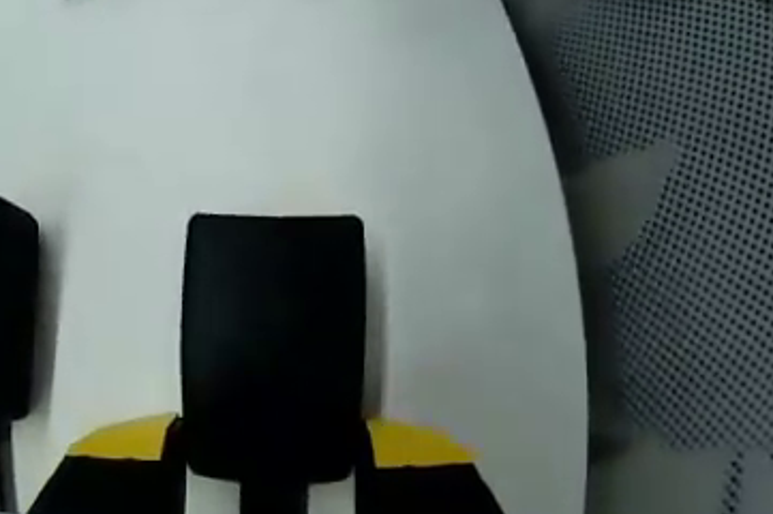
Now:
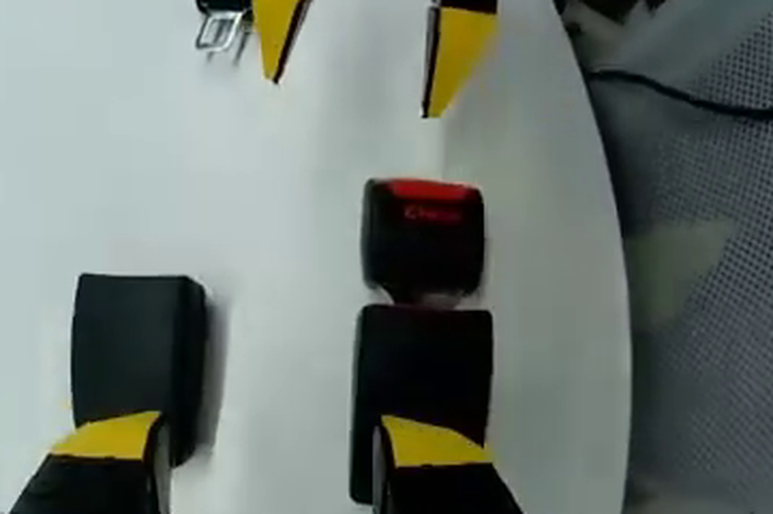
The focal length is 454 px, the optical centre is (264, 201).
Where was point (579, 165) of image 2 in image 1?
[489, 59]
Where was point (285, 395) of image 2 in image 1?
[128, 336]
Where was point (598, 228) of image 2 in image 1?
[519, 124]
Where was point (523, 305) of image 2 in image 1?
[425, 214]
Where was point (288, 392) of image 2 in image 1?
[130, 333]
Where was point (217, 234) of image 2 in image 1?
[59, 160]
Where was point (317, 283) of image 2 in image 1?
[163, 202]
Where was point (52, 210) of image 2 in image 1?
out of view
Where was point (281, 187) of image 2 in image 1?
[129, 103]
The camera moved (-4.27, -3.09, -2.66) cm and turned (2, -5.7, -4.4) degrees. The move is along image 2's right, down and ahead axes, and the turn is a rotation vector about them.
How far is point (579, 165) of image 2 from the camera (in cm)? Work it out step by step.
Match in image 1: (489, 59)
Lens distortion: too large to triangulate
Estimated depth ≈ 19.8 cm
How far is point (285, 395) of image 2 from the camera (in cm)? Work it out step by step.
Match in image 1: (128, 336)
Lens distortion: too large to triangulate
Estimated depth ≈ 16.9 cm
